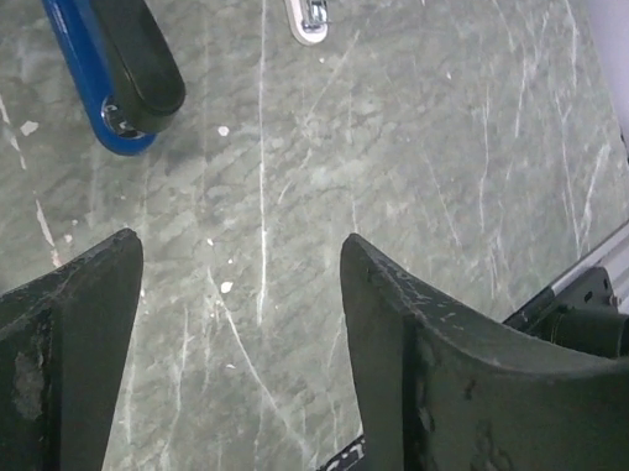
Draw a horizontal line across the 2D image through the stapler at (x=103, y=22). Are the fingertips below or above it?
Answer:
below
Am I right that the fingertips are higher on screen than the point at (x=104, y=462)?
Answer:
yes
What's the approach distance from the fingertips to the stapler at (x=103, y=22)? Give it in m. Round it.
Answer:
0.13 m
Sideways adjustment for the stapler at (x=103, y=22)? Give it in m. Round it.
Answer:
left 0.07 m
